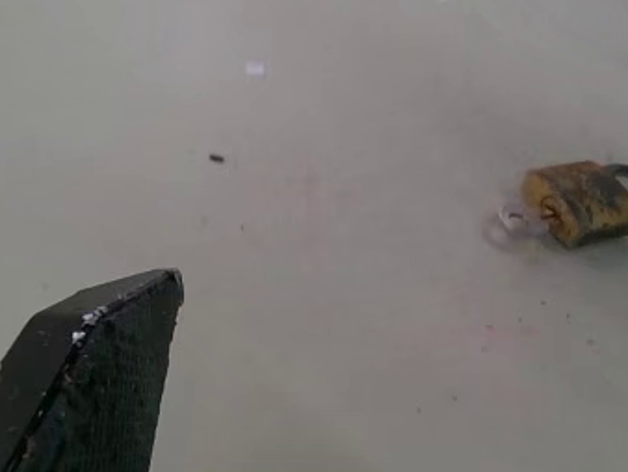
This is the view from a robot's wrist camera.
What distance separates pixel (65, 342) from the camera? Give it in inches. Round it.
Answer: 3in
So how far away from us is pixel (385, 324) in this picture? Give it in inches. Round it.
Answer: 6in
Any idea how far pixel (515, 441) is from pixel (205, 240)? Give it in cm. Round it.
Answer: 8cm
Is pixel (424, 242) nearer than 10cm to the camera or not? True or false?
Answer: false
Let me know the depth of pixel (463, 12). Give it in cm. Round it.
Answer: 25cm
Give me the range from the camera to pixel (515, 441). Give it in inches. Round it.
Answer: 6in
